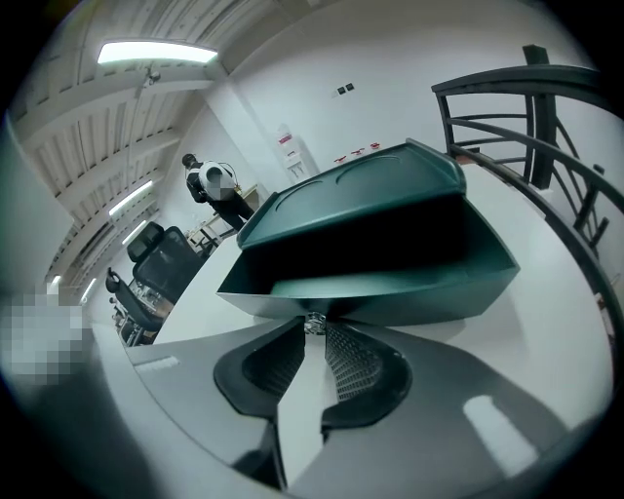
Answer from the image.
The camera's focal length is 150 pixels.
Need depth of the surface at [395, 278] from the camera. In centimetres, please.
12.5 cm
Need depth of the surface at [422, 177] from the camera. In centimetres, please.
10.0 cm
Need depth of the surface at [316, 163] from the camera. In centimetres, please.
213.2 cm
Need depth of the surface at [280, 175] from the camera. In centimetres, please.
240.6 cm
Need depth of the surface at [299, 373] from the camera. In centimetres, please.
10.5 cm
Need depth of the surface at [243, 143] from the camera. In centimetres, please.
213.4 cm
